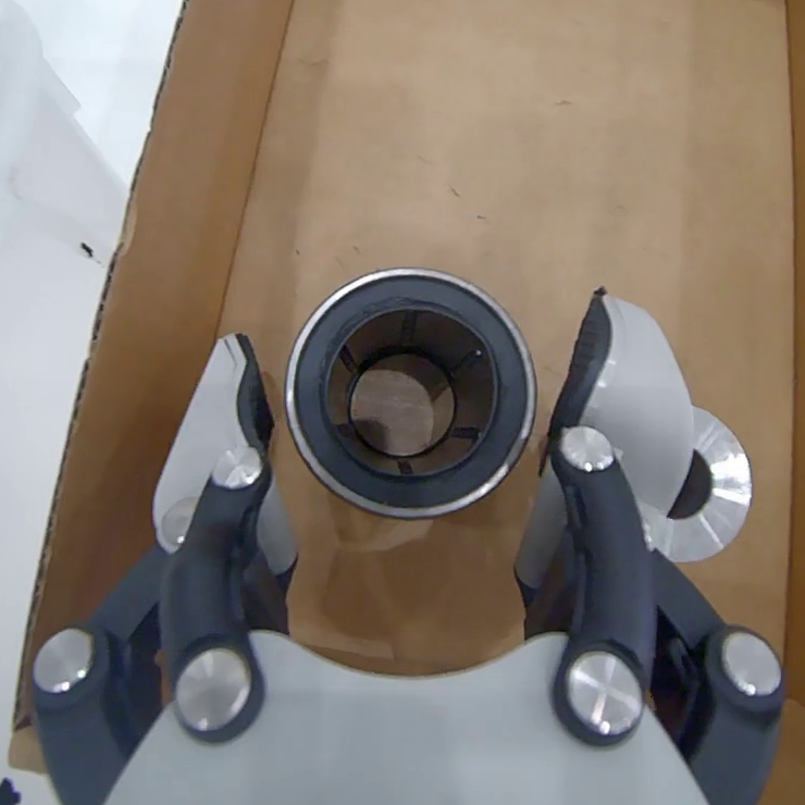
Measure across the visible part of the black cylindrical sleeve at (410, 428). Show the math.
Actual span ≈ 5.1 cm
Edges: (410, 269), (410, 519)
Span in pixels = 519 − 269 = 250 px
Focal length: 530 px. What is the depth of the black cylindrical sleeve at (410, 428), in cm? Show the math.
Depth = focal length × actual span / span in pixels = 530 × 5.1 / 250 = 10.8 cm
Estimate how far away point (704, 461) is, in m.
0.126
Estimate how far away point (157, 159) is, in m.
0.123
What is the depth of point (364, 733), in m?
0.054
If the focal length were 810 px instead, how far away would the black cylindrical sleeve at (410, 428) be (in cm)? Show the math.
Depth = focal length × actual span / span in pixels = 810 × 5.1 / 250 = 16.5 cm
